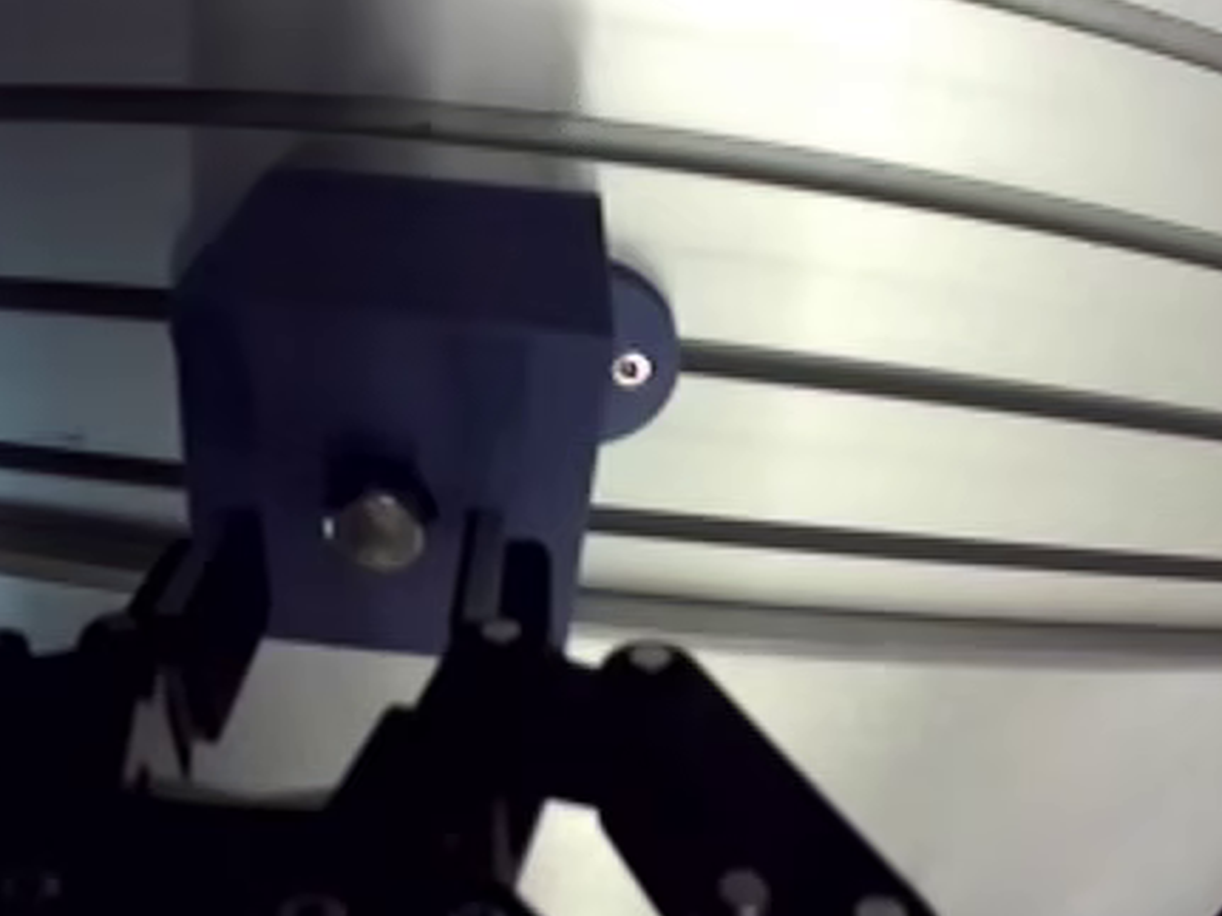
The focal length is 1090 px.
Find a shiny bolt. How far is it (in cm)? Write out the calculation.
Location: (378, 534)
Edges: (350, 505), (410, 565)
Span in pixels = sqrt((410 - 350)**2 + (565 - 505)**2) = 85 px
Physical span ~ 1.4 cm
Distance = focal length * physical span / span in pixels = 1090 * 1.4 / 85 = 18.0 cm
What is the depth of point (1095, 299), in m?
0.246
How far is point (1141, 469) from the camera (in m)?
0.273
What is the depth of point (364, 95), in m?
0.222
